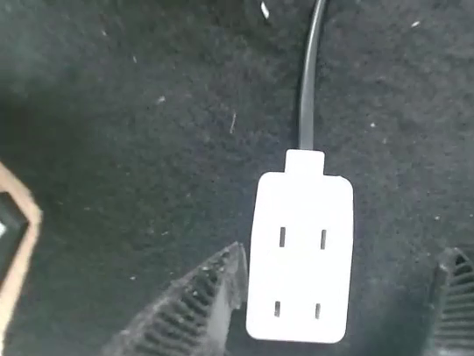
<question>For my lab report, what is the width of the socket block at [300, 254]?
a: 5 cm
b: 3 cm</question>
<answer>b: 3 cm</answer>
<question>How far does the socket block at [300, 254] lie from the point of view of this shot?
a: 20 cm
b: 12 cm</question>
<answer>b: 12 cm</answer>
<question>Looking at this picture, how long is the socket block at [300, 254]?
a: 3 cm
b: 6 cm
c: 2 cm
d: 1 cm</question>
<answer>b: 6 cm</answer>
